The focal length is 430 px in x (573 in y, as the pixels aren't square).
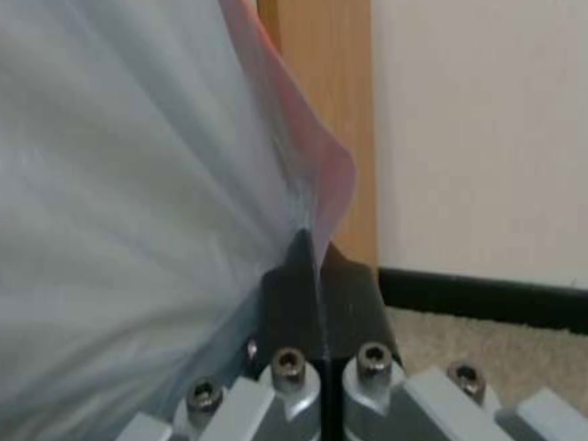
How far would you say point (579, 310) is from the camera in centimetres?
63.6

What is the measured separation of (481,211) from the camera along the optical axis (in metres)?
0.622

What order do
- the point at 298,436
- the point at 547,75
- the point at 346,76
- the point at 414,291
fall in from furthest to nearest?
the point at 414,291
the point at 547,75
the point at 346,76
the point at 298,436

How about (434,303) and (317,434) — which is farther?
(434,303)

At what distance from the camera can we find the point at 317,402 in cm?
8.8

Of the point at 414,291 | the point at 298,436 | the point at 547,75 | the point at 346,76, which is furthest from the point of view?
the point at 414,291

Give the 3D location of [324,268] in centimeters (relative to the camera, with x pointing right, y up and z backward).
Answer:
(0.9, -1.0, -12.5)

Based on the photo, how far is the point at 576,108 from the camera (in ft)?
1.772

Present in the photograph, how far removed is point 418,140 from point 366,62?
0.148 metres

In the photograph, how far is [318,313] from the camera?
106mm

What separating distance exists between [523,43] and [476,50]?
0.053 metres

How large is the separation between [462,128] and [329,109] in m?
0.297

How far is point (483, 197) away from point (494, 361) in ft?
0.567

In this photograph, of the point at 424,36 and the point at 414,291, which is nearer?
the point at 424,36

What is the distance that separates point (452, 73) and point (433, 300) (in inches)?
10.74

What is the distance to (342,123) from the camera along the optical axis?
0.410 m

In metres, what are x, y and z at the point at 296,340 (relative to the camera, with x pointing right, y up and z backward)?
(0.001, -0.021, -0.099)

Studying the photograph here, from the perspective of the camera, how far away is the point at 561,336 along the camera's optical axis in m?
0.654

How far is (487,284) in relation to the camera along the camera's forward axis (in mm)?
661

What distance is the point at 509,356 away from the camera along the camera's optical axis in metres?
0.630

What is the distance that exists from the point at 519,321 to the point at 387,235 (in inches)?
8.73

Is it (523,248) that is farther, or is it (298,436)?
(523,248)

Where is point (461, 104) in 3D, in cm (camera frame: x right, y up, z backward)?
(22.0, 11.5, -57.9)
